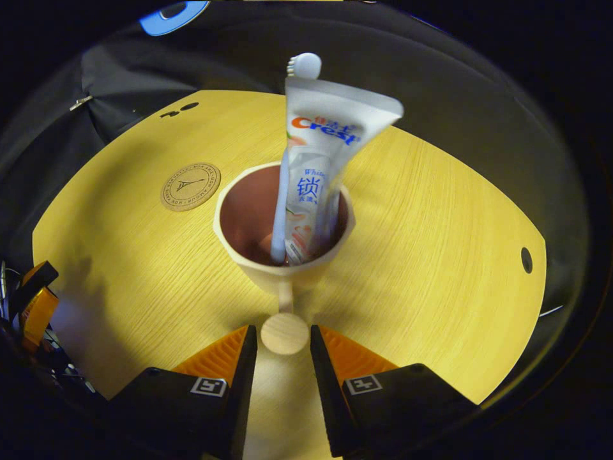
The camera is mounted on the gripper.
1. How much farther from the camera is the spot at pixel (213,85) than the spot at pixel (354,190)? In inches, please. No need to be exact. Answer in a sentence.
Relative to the camera, the spot at pixel (213,85) is deeper than the spot at pixel (354,190) by 8 inches.
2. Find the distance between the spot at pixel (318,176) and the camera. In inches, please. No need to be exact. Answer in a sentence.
The spot at pixel (318,176) has a depth from the camera of 4 inches.
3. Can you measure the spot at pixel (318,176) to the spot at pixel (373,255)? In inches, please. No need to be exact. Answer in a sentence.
distance from the spot at pixel (318,176) to the spot at pixel (373,255) is roughly 5 inches
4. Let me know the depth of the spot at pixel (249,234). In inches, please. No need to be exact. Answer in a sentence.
The spot at pixel (249,234) has a depth from the camera of 7 inches.
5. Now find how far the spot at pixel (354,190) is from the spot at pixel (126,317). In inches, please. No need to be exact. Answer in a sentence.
The spot at pixel (354,190) lies at a distance from the spot at pixel (126,317) of about 13 inches.
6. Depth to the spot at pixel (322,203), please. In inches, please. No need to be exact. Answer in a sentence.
The spot at pixel (322,203) lies at roughly 4 inches from the camera.
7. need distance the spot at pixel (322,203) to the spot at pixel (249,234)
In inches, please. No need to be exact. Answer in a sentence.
distance from the spot at pixel (322,203) to the spot at pixel (249,234) is roughly 4 inches
